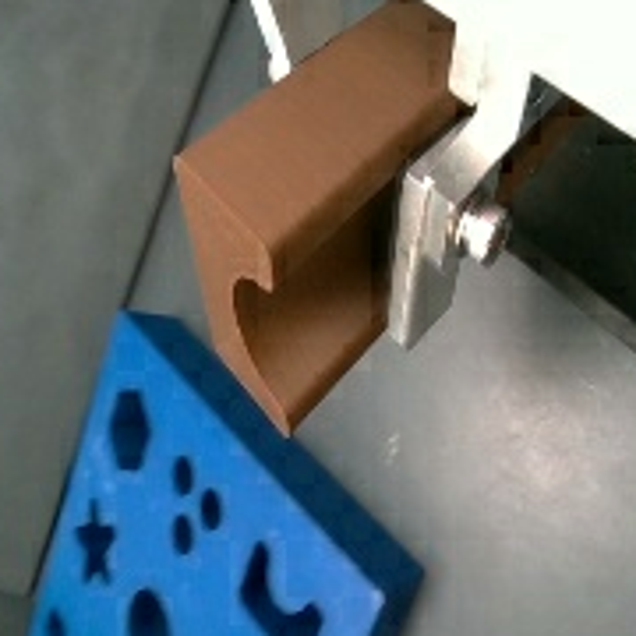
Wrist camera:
Is it more than 21 cm from the camera to point (139, 217)?
Answer: Yes
Where along the depth axis is point (613, 181), counting from the camera, in cm? Leave out the unit.
Answer: 24.9
i need the depth for point (337, 591)
(in cm) Leave out the unit.
Answer: 26.4
Identify whichever of point (581, 461) and point (291, 118) lies farther from the camera.
Answer: point (581, 461)
